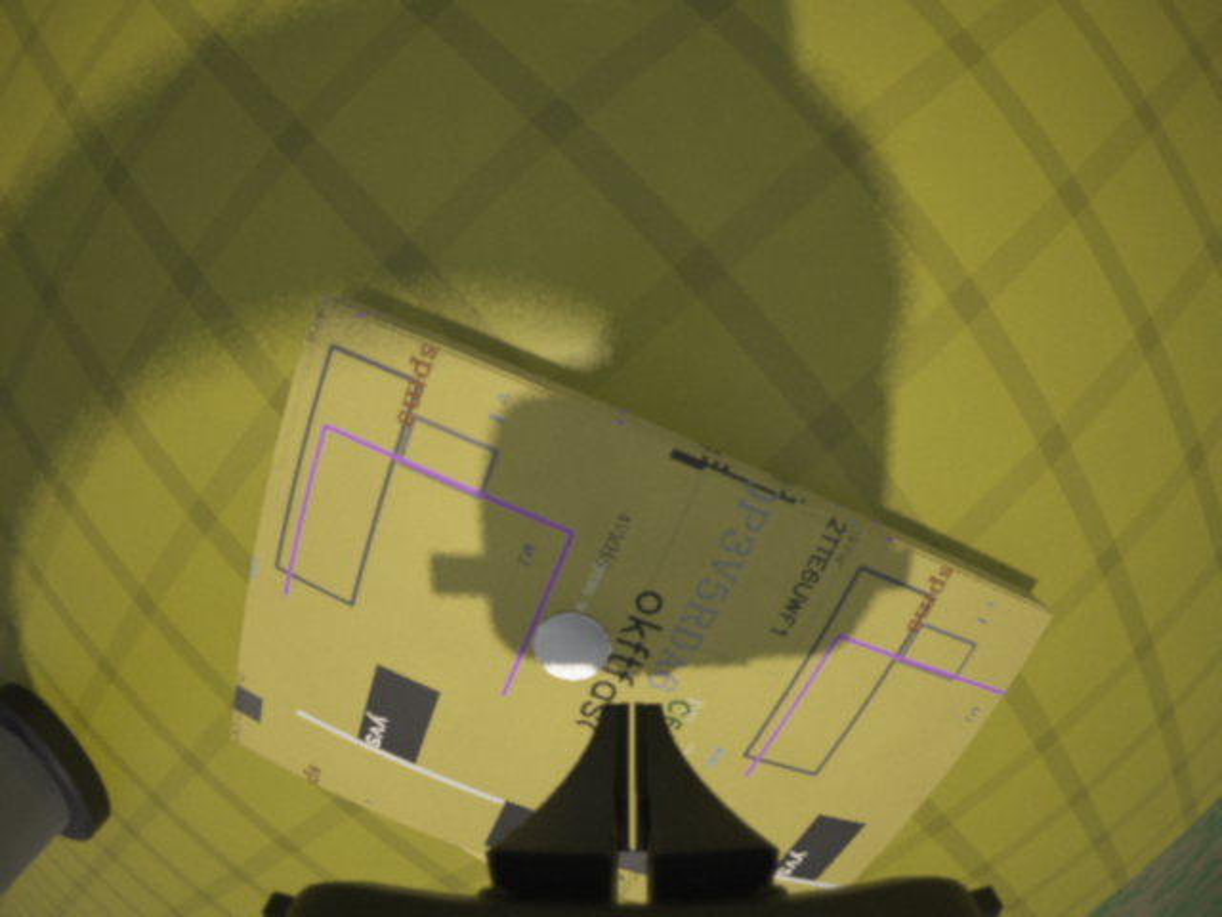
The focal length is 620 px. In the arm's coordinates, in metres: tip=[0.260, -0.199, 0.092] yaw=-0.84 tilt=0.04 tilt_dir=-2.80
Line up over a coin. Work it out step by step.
Coin: pixel (571, 644)
Spot straight below the gripper: (632, 673)
Error right in the picture: about -0.015 m
Error up in the picture: about 0.009 m
Picture right, in the arm's axes = (cos(yaw), sin(yaw)) = (cos(-0.84), sin(-0.84)) = (0.667, -0.745)
Picture up, in the arm's axes = (-sin(yaw), cos(yaw)) = (0.745, 0.667)
Move = error right * picture right + error up * picture up = -0.015 * (0.667, -0.745) + 0.009 * (0.745, 0.667) = (-0.003, 0.017) m
Target = tip + move = (0.260, -0.199) + (-0.003, 0.017) = (0.257, -0.182) m
Length of the move = sqrt((-0.003)^2 + 0.017^2) = 0.017 m
Lined up to begin with (within 0.02 m)? 0.017 < 0.02, so yes
